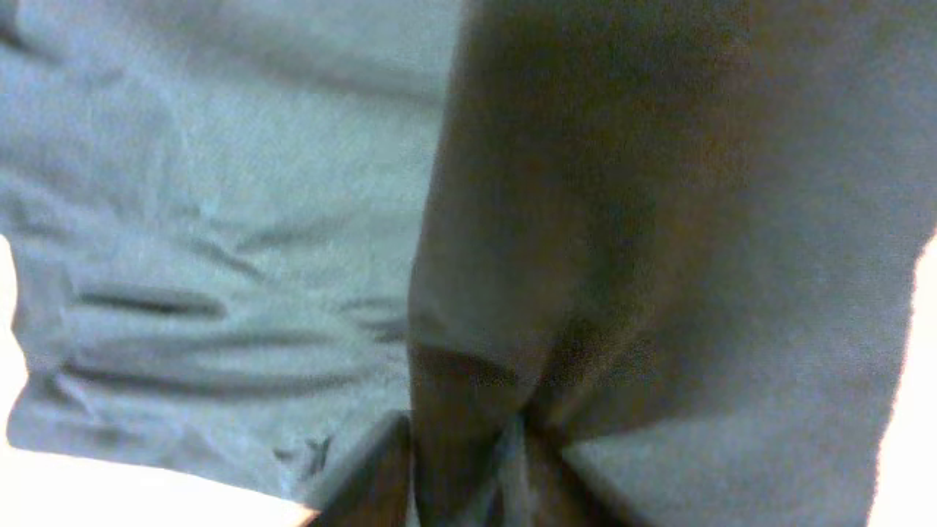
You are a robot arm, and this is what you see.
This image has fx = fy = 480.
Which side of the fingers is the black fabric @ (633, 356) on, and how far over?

5.3 centimeters right.

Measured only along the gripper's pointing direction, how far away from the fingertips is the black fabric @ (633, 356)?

5.3 centimeters.

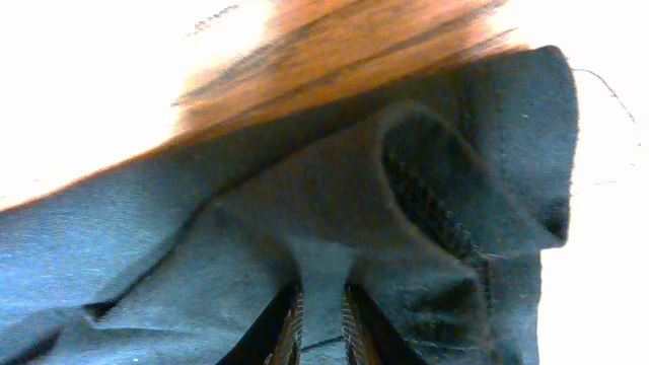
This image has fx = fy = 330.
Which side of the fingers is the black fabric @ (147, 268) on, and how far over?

5.2 centimeters left.

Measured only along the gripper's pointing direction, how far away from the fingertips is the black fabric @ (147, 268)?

0.5 centimeters.

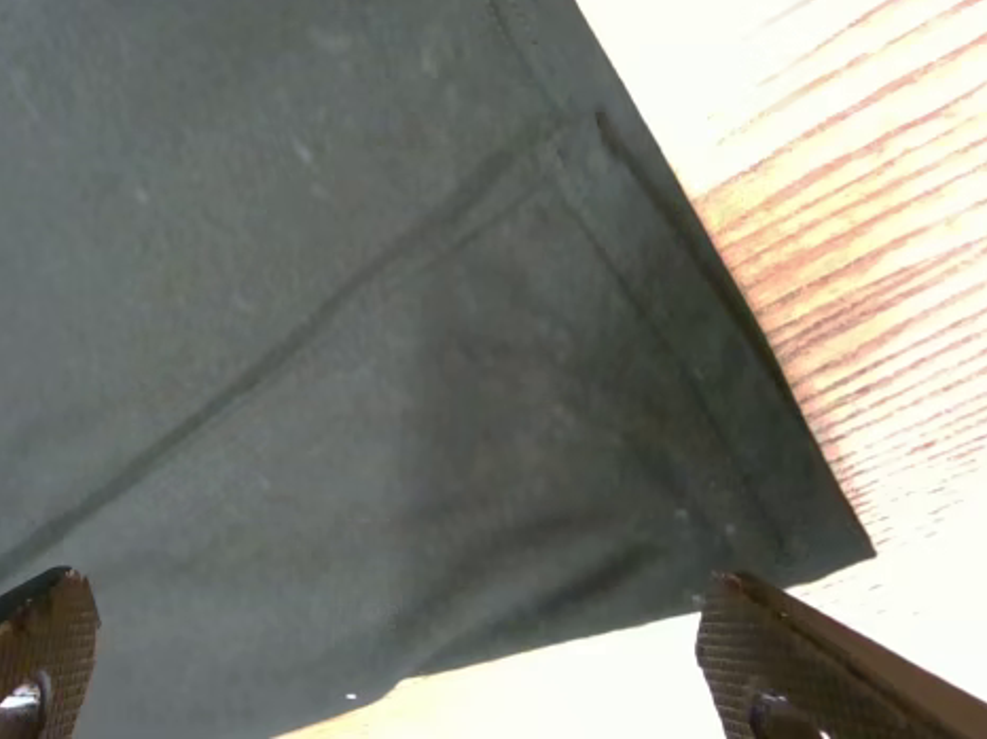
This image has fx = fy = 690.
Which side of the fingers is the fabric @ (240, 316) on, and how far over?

5.1 centimeters left.

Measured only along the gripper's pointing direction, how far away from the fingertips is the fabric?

13.4 centimeters.

